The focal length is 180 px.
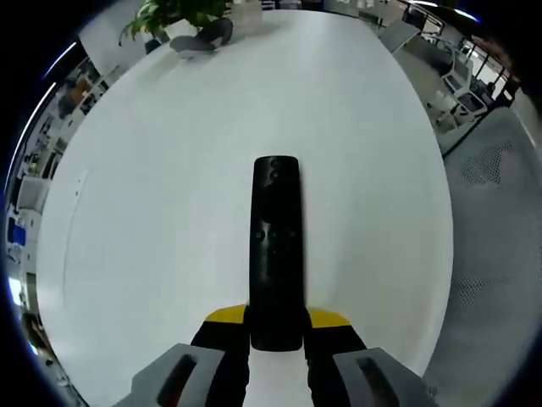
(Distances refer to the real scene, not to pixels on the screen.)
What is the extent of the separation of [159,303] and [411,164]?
11.66 inches

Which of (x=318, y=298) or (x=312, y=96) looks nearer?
(x=318, y=298)

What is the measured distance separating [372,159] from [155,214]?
0.739ft

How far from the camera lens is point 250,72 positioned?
0.21m

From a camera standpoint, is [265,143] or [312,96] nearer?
[265,143]

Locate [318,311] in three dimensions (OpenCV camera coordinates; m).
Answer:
(0.023, 0.056, 0.094)

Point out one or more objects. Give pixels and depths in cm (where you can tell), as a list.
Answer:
- grey mesh chair (500, 229)
- white table (152, 195): 15.6 cm
- long black remote (275, 246): 11.5 cm

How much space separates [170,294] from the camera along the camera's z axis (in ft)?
0.42

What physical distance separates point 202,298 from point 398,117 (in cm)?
30.7

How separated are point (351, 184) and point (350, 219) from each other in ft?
0.11

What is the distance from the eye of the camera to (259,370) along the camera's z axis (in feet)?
0.35

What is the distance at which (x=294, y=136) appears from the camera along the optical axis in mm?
166

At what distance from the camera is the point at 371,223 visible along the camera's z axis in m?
0.14

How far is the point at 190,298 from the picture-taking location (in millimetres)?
127

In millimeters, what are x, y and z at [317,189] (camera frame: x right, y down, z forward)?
(32, -24, 149)

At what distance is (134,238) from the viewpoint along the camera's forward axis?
143mm

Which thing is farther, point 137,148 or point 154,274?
point 137,148

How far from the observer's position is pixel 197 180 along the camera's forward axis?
6.18 inches
